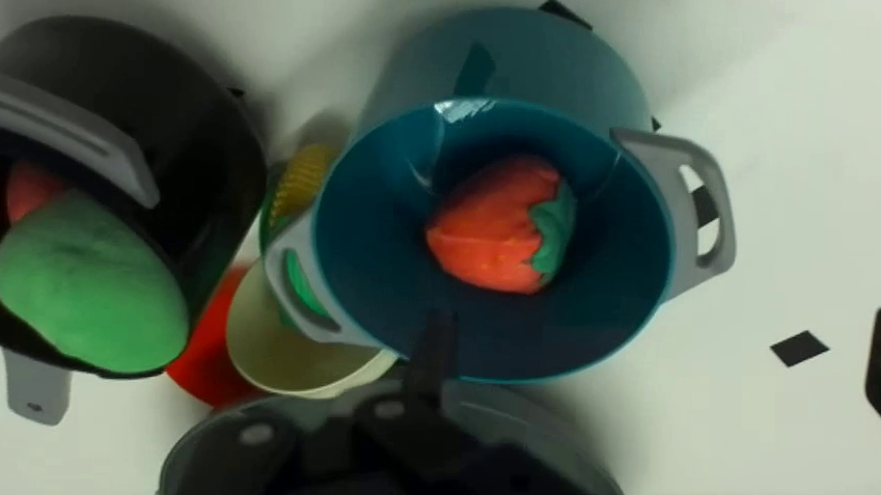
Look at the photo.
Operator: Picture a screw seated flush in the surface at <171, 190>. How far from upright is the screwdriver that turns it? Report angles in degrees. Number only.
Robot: 82
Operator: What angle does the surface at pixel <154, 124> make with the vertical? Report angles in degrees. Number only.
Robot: 9
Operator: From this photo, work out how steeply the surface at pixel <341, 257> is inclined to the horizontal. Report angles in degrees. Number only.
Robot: 84
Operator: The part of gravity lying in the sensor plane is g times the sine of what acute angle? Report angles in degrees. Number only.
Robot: 40
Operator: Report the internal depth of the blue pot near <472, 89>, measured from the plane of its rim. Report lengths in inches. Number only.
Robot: 3.1
